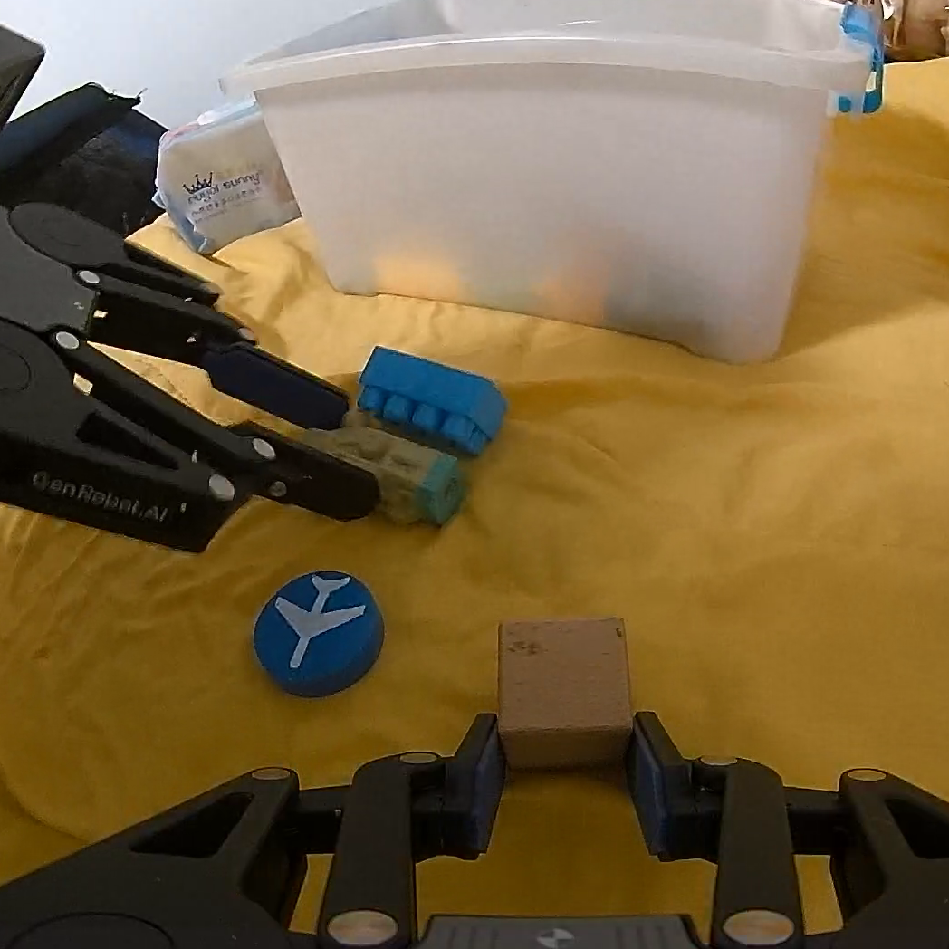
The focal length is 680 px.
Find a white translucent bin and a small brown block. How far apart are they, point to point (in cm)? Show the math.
White translucent bin: pixel (565, 150), depth ≈ 21.3 cm
Small brown block: pixel (565, 710), depth ≈ 13.2 cm
Gap in the image plane ≈ 18.3 cm
Depth gap = 21.3 − 13.2 = 8.1 cm
Total distance = √(gap in the image plane² + depth gap²) = √(18.3² + 8.1²) = 20.0 cm
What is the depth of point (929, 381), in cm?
24.1
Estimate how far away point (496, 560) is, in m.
0.204
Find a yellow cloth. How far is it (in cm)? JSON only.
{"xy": [857, 551], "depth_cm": 19.5}
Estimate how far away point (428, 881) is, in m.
0.147
